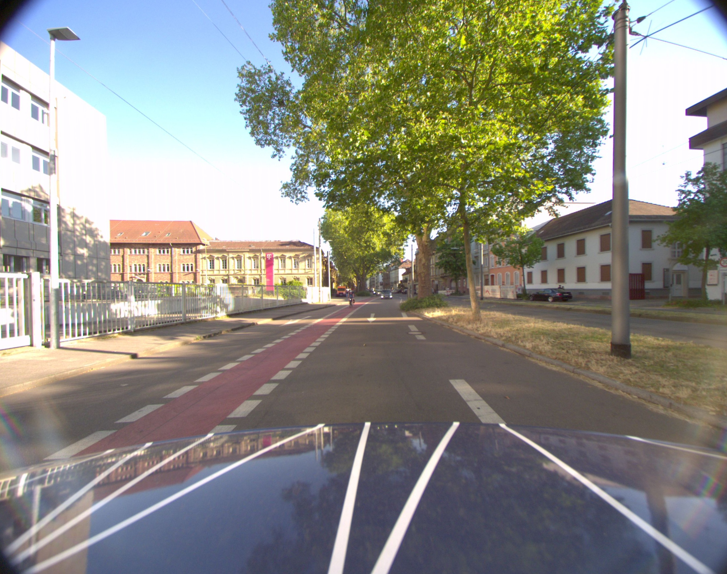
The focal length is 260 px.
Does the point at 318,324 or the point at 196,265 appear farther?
the point at 196,265

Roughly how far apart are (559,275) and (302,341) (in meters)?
37.0

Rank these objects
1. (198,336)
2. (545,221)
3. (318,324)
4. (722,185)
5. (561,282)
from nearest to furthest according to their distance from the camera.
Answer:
(198,336)
(318,324)
(722,185)
(561,282)
(545,221)

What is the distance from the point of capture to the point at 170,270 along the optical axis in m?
53.7

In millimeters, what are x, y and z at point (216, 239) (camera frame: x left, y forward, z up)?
(32456, 58776, 10337)

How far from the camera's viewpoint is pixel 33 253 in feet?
77.3

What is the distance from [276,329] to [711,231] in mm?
25119

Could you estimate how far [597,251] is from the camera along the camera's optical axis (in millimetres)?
28293

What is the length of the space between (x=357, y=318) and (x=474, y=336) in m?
8.16

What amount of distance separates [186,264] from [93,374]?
57199 millimetres

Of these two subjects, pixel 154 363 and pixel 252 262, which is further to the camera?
pixel 252 262

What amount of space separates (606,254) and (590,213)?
339 inches

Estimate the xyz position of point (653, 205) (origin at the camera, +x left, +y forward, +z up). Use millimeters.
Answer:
(-32813, 29090, 9166)

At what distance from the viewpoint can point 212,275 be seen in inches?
2137

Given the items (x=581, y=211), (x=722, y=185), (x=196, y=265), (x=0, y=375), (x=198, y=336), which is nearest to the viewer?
(x=0, y=375)

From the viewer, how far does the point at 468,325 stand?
965 centimetres

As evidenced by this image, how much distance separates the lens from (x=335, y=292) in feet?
215

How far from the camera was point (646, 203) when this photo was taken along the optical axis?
29.6m

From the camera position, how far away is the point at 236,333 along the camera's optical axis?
444 inches

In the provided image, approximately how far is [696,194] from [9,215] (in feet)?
168

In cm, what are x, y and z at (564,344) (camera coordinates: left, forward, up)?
(-496, 633, -141)

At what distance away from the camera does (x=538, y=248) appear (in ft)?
100

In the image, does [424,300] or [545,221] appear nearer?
[424,300]
